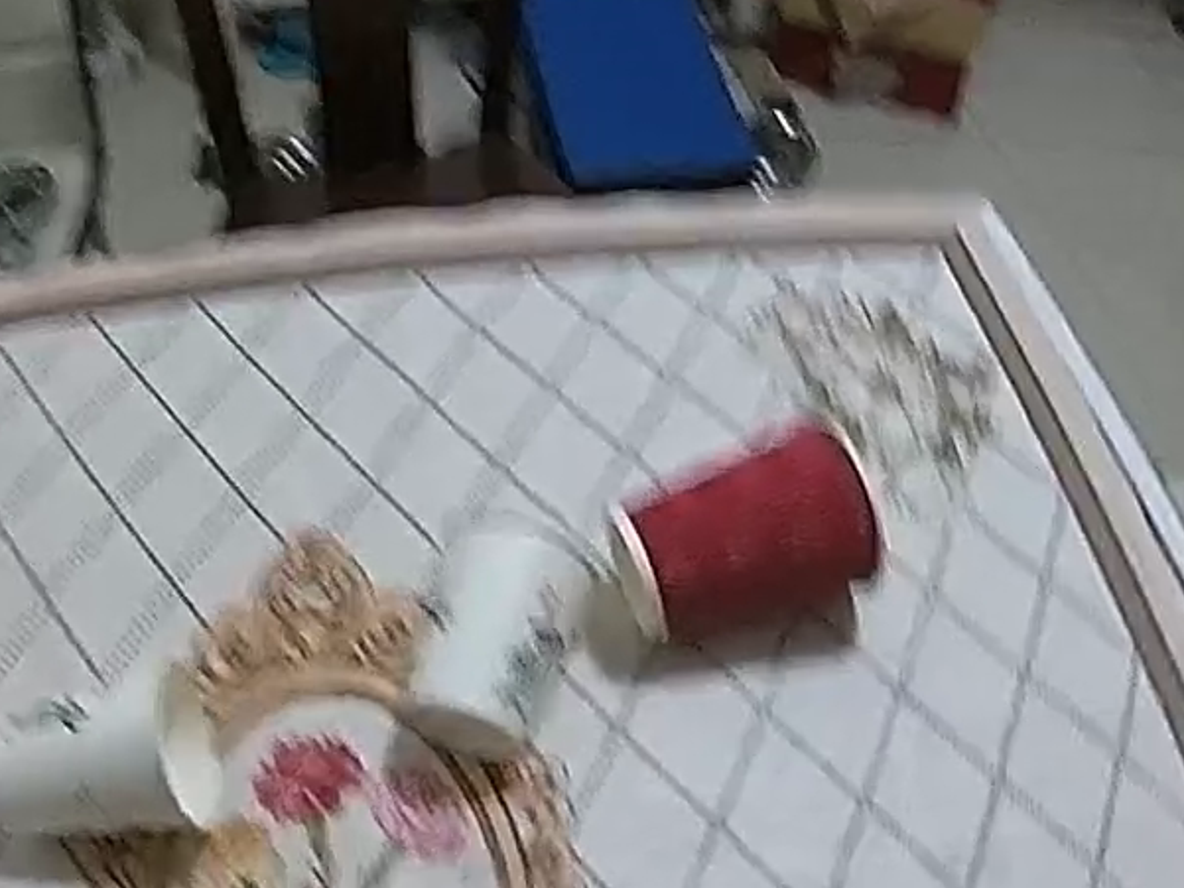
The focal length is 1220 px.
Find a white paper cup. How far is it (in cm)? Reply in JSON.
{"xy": [140, 762], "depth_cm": 45.8}
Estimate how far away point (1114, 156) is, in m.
2.204
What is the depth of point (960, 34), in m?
2.043
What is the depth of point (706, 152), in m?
1.677
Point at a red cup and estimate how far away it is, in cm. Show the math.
Location: (777, 530)
Endpoints: (628, 601), (867, 489)
Span in pixels = √((867 − 628)² + (601 − 489)²) = 264 px
Actual span ≈ 11.9 cm
Distance from the camera = focal length × actual span ÷ span in pixels = 1220 × 11.9 ÷ 264 = 55.0 cm
